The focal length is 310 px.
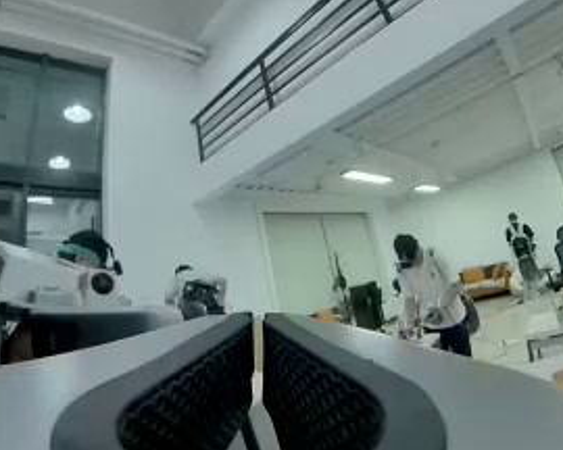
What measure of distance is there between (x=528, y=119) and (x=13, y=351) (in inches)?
211.68

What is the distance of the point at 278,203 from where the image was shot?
17.389 feet

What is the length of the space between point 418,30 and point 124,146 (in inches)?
139.12

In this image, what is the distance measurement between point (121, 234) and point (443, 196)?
6.37 metres

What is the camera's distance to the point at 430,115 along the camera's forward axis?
331.1 cm

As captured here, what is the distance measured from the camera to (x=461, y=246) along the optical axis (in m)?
6.51

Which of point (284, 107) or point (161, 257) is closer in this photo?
point (284, 107)

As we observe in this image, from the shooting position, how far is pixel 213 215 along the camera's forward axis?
4.38 metres

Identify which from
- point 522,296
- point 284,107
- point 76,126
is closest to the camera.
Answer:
point 284,107

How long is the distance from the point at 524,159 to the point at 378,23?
513.4cm

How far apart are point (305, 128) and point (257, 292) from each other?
2688 millimetres

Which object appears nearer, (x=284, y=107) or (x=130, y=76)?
(x=284, y=107)

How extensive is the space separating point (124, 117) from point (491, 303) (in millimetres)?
7058

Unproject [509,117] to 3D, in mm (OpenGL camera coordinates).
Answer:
(3255, 1375, -3769)

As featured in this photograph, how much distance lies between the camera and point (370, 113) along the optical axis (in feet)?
9.93

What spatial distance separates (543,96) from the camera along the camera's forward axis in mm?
3392

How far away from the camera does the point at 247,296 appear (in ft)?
14.64

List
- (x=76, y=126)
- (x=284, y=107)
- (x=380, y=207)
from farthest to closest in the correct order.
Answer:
1. (x=380, y=207)
2. (x=76, y=126)
3. (x=284, y=107)

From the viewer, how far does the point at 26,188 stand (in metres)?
2.93

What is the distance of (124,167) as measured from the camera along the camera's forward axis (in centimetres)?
362.5

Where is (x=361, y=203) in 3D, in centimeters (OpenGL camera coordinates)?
(180.3, 46.1, -701.0)

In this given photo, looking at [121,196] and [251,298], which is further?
[251,298]

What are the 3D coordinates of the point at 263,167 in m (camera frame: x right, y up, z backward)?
(-0.191, 0.620, -3.390)
